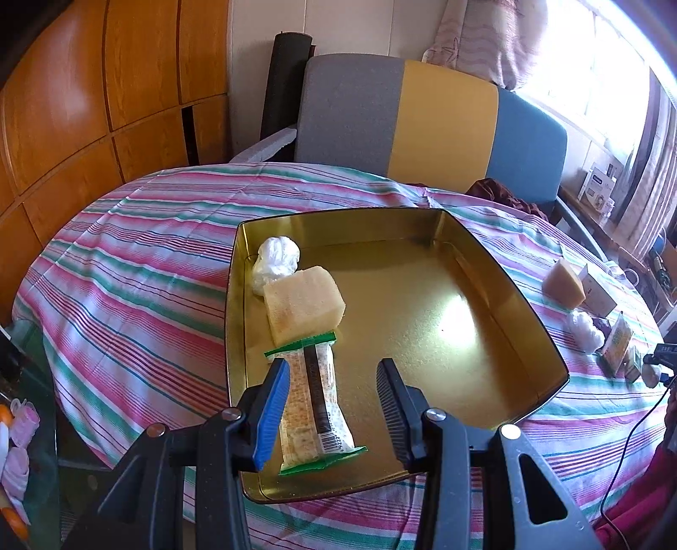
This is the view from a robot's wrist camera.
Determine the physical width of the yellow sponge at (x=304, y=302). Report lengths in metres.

It's about 0.07 m across.

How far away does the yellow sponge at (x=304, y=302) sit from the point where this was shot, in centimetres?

Depth: 22 cm.

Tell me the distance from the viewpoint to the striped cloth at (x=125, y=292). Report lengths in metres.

About 0.26 m from the camera.

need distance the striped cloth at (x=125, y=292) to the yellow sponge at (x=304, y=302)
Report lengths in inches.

10 in

